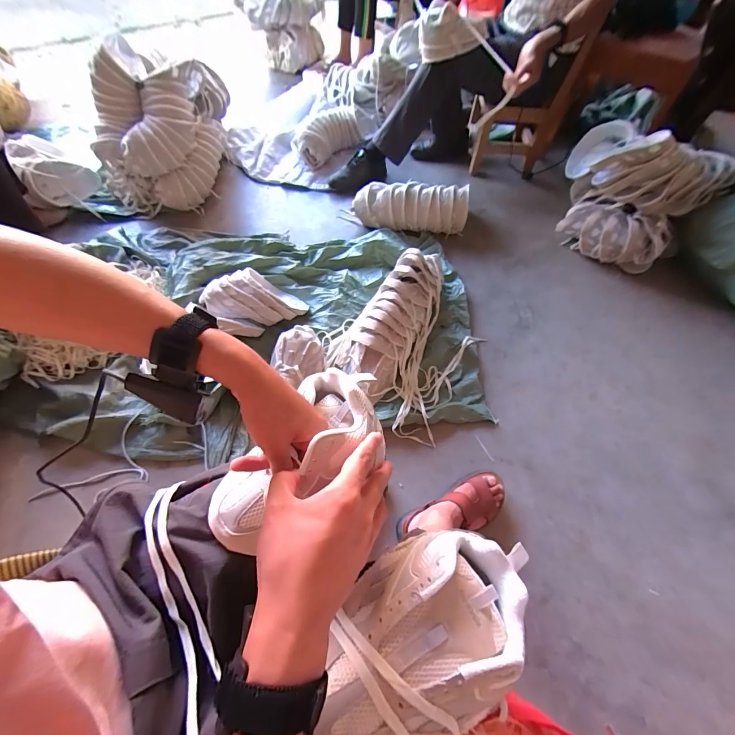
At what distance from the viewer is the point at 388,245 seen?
1138 millimetres

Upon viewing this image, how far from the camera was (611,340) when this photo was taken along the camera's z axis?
1.049m

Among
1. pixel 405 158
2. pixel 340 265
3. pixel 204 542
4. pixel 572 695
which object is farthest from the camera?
pixel 405 158

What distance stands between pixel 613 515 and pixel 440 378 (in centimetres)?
53.0

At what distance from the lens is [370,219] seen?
124.1cm

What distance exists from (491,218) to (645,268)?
1.792ft

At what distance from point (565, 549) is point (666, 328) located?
0.790 metres

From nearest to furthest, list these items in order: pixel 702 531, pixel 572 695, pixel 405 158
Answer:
1. pixel 572 695
2. pixel 702 531
3. pixel 405 158

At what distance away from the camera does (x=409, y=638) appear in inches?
11.49

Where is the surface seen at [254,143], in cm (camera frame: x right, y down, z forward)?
(-48.6, -96.2, 143.5)

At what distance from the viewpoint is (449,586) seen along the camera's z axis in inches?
12.24

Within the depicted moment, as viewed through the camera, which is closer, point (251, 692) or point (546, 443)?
point (251, 692)

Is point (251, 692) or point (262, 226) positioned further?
point (262, 226)

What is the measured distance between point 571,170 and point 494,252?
1.214 feet

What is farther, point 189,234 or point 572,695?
point 189,234

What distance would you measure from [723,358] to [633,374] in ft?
0.902

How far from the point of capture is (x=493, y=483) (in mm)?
790

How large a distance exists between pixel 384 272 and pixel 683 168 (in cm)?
87.8

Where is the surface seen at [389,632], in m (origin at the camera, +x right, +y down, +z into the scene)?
(0.020, 0.235, 0.296)

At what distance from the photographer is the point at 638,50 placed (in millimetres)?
1101

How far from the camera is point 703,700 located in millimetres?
655

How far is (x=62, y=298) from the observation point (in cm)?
25.3

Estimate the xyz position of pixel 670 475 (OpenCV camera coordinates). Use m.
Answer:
(0.787, 0.281, 0.868)
